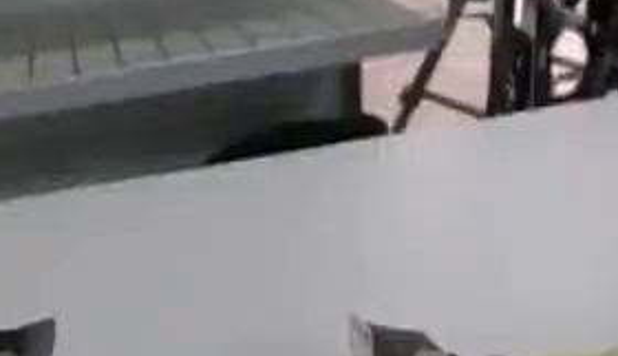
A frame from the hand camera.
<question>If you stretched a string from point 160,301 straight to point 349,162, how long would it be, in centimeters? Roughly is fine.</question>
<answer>18 centimeters</answer>
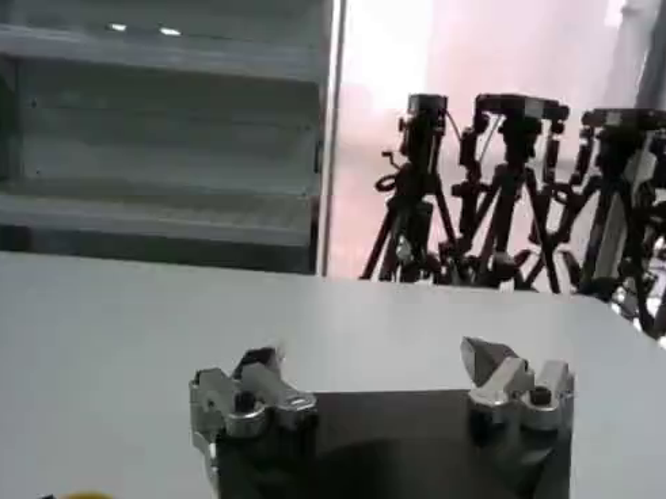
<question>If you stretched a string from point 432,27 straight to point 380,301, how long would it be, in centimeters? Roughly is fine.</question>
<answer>116 centimeters</answer>
